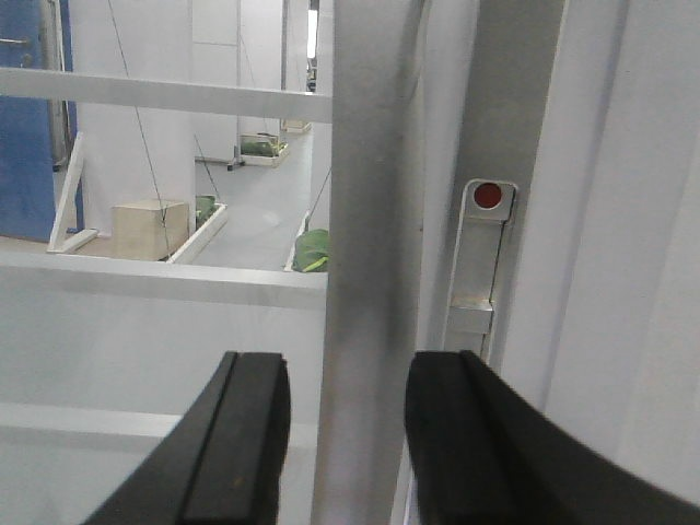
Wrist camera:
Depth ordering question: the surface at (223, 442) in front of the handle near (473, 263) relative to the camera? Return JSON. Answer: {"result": true}
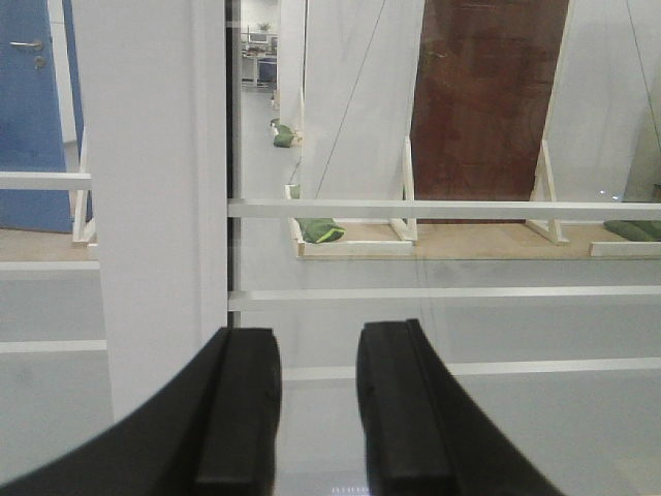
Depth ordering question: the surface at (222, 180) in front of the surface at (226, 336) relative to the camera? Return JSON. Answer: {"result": false}
